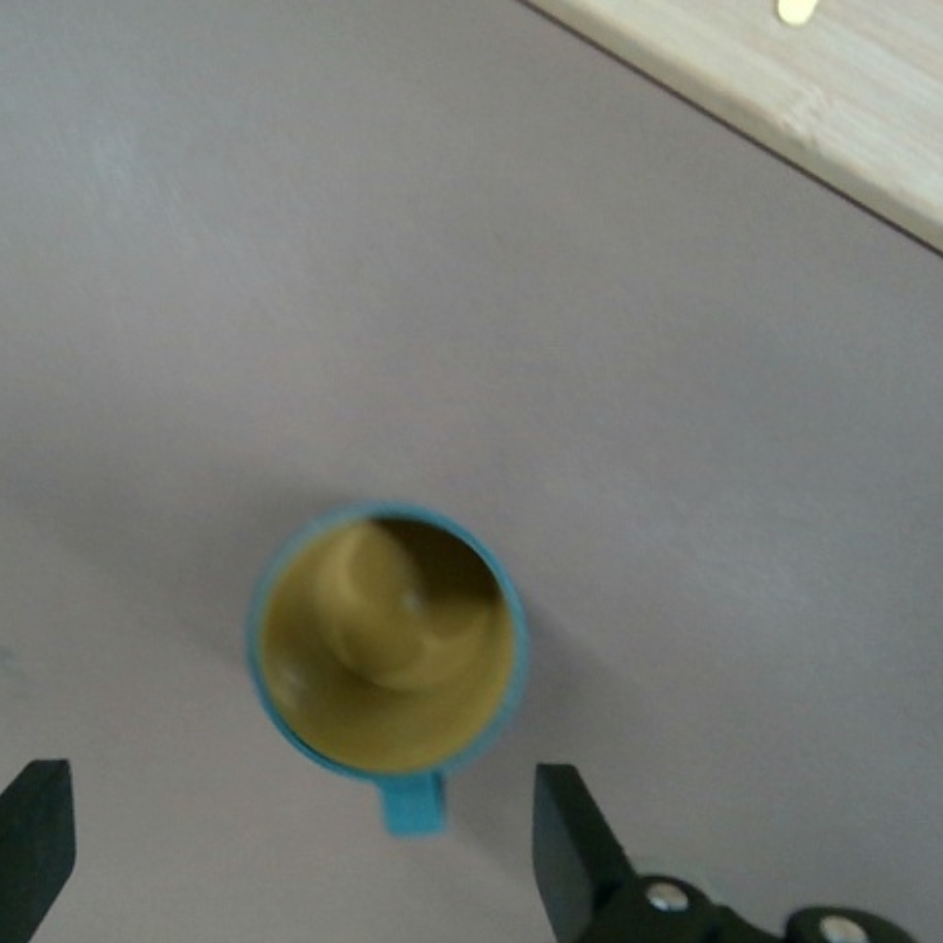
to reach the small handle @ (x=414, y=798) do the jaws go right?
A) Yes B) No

A) Yes

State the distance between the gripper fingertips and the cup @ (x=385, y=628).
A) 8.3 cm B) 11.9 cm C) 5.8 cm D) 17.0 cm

D) 17.0 cm

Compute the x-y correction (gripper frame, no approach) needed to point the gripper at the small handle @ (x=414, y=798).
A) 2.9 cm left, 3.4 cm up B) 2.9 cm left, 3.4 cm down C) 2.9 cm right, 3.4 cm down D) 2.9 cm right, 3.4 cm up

C) 2.9 cm right, 3.4 cm down

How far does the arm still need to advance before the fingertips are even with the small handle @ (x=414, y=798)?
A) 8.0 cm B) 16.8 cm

A) 8.0 cm

